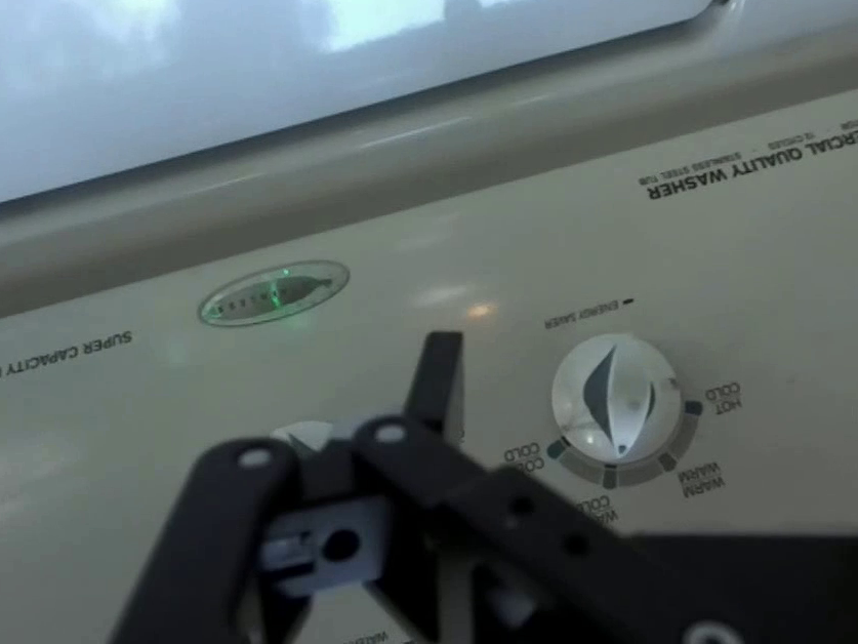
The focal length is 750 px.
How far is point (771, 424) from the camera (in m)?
0.235
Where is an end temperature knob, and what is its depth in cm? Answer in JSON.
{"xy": [618, 398], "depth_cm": 20.9}
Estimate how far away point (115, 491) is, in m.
0.228
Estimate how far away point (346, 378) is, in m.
0.237
